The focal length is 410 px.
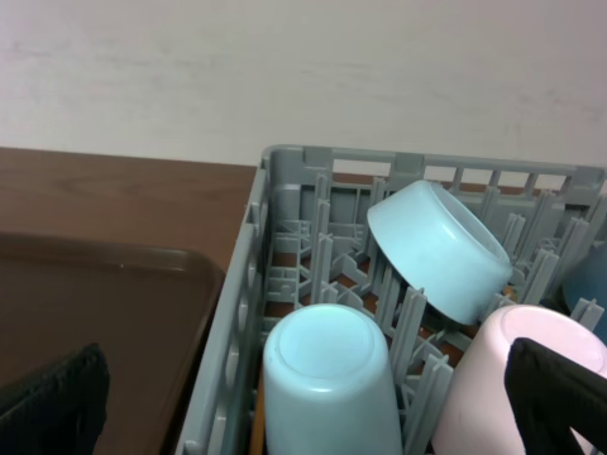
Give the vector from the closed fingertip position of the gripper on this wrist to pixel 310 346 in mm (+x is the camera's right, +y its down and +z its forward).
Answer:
(5, 20, 92)

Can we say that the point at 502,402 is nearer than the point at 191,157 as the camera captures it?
Yes

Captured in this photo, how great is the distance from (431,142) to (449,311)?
362 mm

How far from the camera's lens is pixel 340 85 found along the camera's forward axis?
1.813 ft

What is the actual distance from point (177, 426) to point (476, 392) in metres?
0.181

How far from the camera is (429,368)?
206 millimetres

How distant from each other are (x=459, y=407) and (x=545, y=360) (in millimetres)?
141

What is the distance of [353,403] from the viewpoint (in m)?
0.170

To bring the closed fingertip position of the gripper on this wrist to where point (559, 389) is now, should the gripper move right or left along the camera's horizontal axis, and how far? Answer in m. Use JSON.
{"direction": "right", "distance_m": 0.050}

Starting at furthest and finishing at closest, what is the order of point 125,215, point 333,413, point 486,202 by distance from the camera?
point 125,215 > point 486,202 > point 333,413

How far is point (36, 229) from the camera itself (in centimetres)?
43.5

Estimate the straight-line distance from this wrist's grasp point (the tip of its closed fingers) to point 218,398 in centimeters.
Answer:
9.4

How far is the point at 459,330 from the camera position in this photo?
0.326m

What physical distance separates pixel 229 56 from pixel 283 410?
0.485 meters

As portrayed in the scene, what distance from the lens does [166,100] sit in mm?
573

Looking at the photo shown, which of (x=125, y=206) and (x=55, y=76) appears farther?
(x=55, y=76)

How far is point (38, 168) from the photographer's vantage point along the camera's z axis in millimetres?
560

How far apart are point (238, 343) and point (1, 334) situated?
21.2 centimetres

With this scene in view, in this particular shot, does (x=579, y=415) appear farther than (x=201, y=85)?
No

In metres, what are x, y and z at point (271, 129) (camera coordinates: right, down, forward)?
(-0.046, -0.140, 0.586)

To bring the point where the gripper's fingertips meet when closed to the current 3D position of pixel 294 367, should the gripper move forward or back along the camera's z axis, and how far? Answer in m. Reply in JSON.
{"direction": "forward", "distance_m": 0.083}

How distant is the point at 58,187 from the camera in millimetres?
518

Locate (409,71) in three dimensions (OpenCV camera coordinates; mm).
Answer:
(139, -206, 540)

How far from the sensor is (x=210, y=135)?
594 mm

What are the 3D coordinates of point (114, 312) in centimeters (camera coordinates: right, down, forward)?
(-15.6, 7.1, 33.6)

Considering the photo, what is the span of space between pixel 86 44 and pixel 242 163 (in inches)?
10.24

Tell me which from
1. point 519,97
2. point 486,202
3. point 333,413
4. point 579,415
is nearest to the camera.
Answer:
point 579,415
